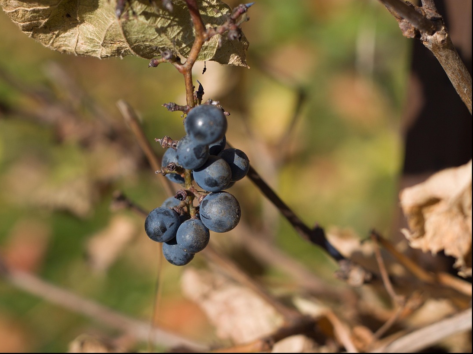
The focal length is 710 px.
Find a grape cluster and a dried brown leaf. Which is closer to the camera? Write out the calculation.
Grape cluster: at (206, 175), depth ≈ 20.7 cm
Dried brown leaf: at (230, 306), depth ≈ 33.7 cm
Comparison: 20.7 < 33.7
Closer: grape cluster
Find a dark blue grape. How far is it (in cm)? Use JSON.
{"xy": [220, 212], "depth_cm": 21.0}
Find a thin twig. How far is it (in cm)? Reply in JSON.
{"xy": [312, 235], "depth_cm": 27.0}
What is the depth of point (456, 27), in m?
0.301
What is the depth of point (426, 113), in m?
0.327
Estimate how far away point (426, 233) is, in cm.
27.8
